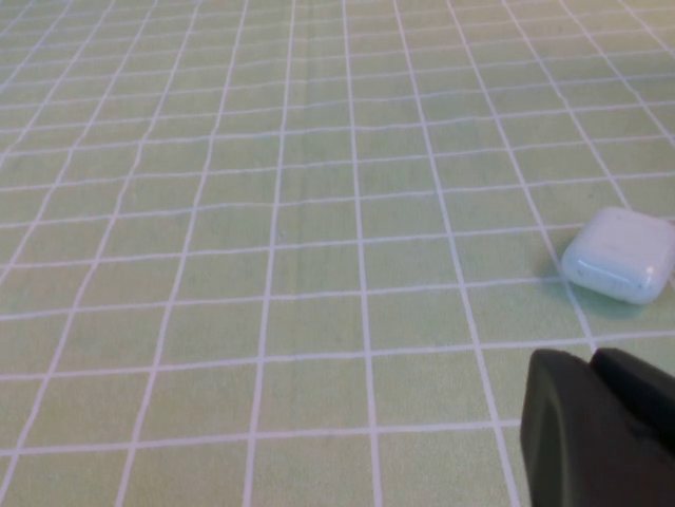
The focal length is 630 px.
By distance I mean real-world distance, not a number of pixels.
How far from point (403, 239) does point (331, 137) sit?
116 mm

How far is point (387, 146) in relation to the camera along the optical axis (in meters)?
0.409

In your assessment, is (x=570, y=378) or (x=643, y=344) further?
(x=643, y=344)

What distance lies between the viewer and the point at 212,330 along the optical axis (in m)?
0.303

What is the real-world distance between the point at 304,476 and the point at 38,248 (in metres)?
0.216

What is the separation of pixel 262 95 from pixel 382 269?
0.214 meters

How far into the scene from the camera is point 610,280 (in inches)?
11.24

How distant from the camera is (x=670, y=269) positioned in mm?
286

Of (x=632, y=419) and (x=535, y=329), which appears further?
(x=535, y=329)

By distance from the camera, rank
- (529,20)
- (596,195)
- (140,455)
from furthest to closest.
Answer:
(529,20)
(596,195)
(140,455)

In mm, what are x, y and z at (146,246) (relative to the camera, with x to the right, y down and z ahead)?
(-104, -9, 355)

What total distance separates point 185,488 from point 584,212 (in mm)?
242

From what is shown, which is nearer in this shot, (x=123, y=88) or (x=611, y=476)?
(x=611, y=476)

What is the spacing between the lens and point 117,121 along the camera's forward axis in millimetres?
465

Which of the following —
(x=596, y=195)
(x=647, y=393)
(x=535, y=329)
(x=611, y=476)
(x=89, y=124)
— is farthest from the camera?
(x=89, y=124)

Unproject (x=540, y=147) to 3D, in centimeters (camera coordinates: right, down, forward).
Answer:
(12.7, -7.0, 39.2)

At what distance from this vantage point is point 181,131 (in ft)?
1.467

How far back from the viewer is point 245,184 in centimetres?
39.2

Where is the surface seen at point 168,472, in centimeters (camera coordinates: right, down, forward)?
(-6.4, 8.1, 24.8)

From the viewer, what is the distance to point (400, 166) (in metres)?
0.391

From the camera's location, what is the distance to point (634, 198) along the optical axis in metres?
0.347

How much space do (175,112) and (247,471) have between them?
0.998 feet

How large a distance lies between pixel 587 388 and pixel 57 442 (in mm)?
234
